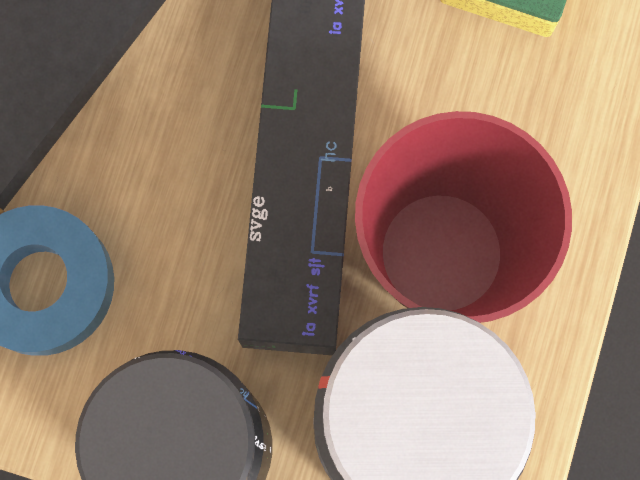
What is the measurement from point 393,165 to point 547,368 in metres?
0.13

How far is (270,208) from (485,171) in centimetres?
10.0

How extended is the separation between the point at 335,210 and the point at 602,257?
0.14 meters

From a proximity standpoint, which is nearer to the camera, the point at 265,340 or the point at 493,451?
the point at 493,451

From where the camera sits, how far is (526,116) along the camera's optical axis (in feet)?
1.92

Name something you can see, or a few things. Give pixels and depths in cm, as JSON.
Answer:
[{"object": "cup", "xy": [464, 216], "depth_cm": 57.0}, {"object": "jar", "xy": [424, 402], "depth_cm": 40.4}]

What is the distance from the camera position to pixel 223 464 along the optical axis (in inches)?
16.85

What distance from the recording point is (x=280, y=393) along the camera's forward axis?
55.7cm

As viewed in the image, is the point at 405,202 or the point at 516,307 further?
the point at 405,202

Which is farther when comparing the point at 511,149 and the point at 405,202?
the point at 405,202

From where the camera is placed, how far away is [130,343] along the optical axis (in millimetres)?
562

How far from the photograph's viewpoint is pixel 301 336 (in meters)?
0.52

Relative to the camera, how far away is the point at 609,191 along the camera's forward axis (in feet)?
1.89

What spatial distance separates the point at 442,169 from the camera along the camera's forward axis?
0.54 m

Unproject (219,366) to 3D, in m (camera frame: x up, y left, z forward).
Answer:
(-0.049, 0.039, 0.454)

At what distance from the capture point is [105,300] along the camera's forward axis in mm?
551

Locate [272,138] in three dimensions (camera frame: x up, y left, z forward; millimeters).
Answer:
(47, 22, 541)

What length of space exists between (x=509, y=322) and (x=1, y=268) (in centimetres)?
24.4
